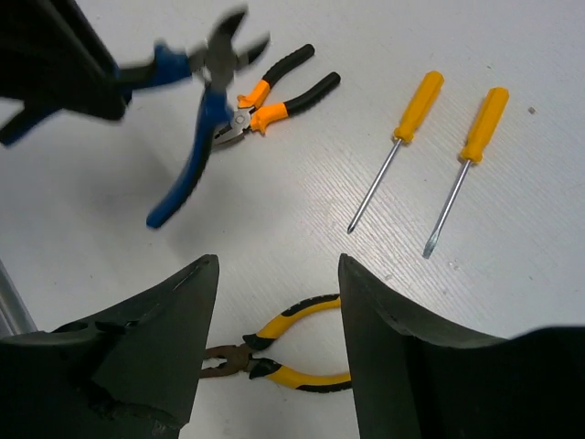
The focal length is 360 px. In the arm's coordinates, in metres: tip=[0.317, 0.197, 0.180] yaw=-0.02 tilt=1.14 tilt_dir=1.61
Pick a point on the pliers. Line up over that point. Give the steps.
Pliers: at (239, 357)
Going straight down, the gripper lands at: (308, 291)
Gap right in the picture ≈ -0.058 m
Gap up in the picture ≈ -0.054 m
Picture right, in the arm's axes = (cos(yaw), sin(yaw)) = (cos(-0.02), sin(-0.02)) = (1.000, -0.020)
Picture up, in the arm's axes = (-sin(yaw), cos(yaw)) = (0.020, 1.000)
Move = gap right × picture right + gap up × picture up = -0.058 × (1.000, -0.020) + (-0.054) × (0.020, 1.000) = (-0.059, -0.053) m
Goal = tip + move = (0.317, 0.197) + (-0.059, -0.053) = (0.258, 0.144) m
Length of the move = √((-0.059)² + (-0.053)²) = 0.079 m
Lined up already (within 0.02 m)? 0.079 ≥ 0.02, so no
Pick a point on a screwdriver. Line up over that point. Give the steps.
Screwdriver: at (496, 100)
Going straight down, the gripper lands at: (308, 291)
Gap right in the picture ≈ 0.162 m
Gap up in the picture ≈ 0.158 m
Picture right, in the arm's axes = (cos(yaw), sin(yaw)) = (cos(-0.02), sin(-0.02)) = (1.000, -0.020)
Picture up, in the arm's axes = (-sin(yaw), cos(yaw)) = (0.020, 1.000)
Move = gap right × picture right + gap up × picture up = 0.162 × (1.000, -0.020) + 0.158 × (0.020, 1.000) = (0.165, 0.155) m
Goal = tip + move = (0.317, 0.197) + (0.165, 0.155) = (0.482, 0.352) m
Length of the move = √(0.165² + 0.155²) = 0.226 m
Lined up already (within 0.02 m)? 0.226 ≥ 0.02, so no
